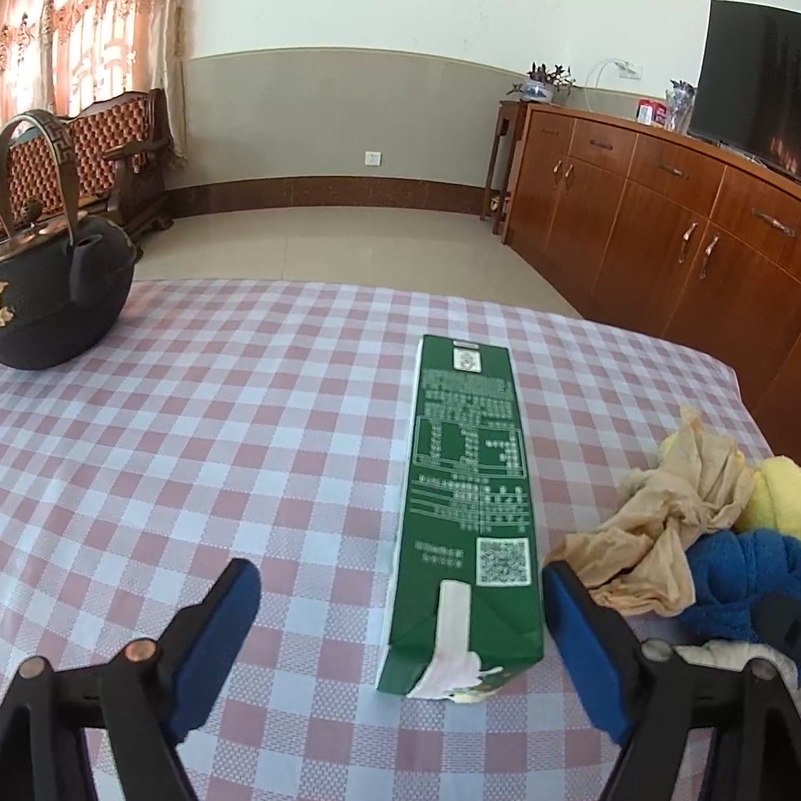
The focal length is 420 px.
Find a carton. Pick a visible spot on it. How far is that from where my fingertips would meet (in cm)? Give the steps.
Where the fingertips would meet: at (393, 562), depth ≈ 13.1 cm
Carton: at (466, 507), depth ≈ 11.4 cm
Ahead = object depth - fingertip depth = 11.4 - 13.1 = -1.7 cm
Right of the fingertips ≈ 2.0 cm
Down from the fingertips ≈ -2.0 cm
Distance = sqrt(ahead^2 + right^2 + down^2) = sqrt((-1.7)^2 + 2.0^2 + (-2.0)^2) = 3.3 cm
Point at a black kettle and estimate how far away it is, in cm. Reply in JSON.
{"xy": [51, 295], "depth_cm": 18.3}
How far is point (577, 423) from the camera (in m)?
0.23
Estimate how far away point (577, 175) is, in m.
1.20
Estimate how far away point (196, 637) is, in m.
0.07
